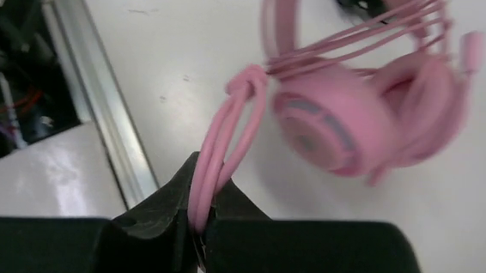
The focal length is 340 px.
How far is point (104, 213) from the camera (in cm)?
37.0
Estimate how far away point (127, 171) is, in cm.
39.3
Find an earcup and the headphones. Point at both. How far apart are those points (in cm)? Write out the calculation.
Earcup: at (334, 118), depth ≈ 23.5 cm
Headphones: at (357, 123), depth ≈ 23.1 cm
Gap across the image ≈ 1.5 cm
Depth gap = 23.5 − 23.1 = 0.4 cm
Distance = √(gap across the image² + depth gap²) = √(1.5² + 0.4²) = 1.6 cm
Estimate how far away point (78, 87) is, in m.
0.430
